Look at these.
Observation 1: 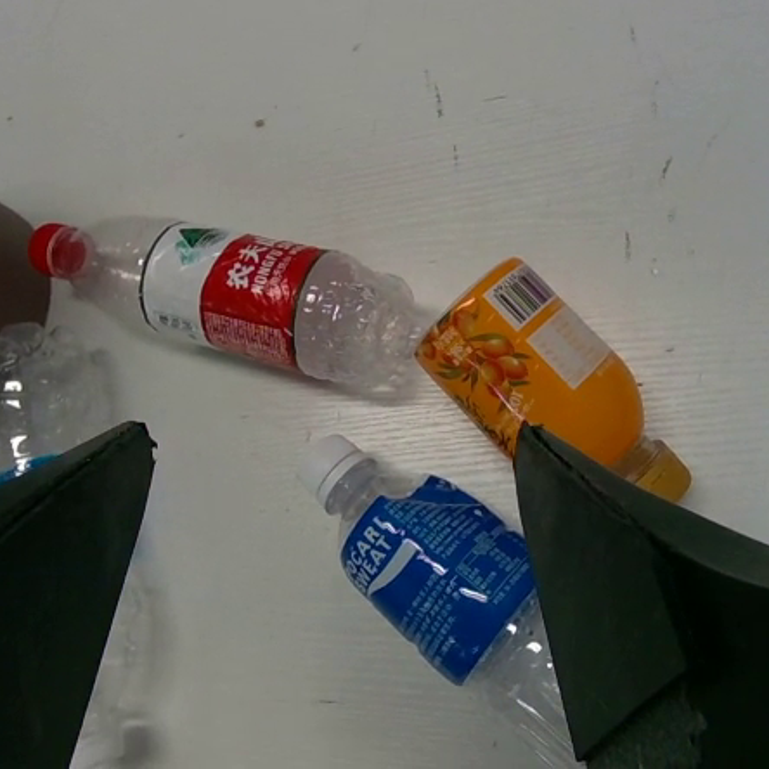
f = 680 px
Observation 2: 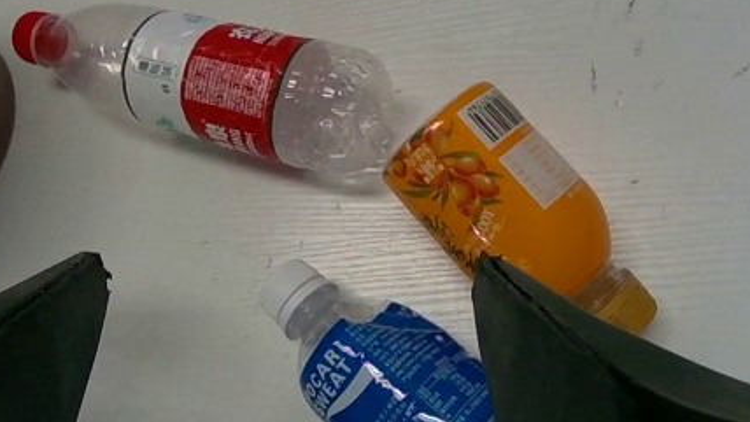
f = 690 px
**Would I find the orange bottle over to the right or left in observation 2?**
right

